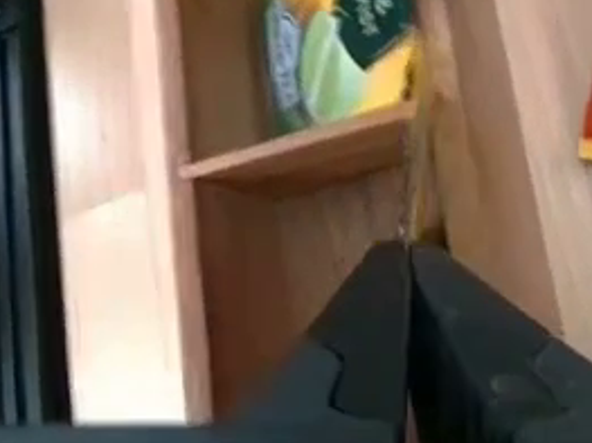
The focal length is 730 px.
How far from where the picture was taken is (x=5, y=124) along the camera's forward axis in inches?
11.71

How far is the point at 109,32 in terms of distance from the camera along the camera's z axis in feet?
0.91

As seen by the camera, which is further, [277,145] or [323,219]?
[323,219]

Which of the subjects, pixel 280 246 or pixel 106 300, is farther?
pixel 106 300

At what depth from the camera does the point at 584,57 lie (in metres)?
0.18

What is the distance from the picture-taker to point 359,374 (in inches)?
2.65

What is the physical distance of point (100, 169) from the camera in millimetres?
270

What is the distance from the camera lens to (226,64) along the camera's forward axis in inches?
7.90

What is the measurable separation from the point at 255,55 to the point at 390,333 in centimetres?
14.7

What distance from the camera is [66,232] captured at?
0.28 m

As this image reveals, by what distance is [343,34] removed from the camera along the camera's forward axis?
175mm

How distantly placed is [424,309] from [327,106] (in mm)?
107

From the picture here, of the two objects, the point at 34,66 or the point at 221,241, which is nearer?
the point at 221,241

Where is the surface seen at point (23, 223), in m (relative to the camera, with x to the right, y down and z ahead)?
(-0.102, 0.000, 0.283)

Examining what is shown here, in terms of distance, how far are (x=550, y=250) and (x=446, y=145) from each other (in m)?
0.05

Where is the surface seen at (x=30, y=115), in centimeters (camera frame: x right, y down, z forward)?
(-10.4, -4.2, 29.2)

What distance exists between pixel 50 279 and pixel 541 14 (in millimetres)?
195
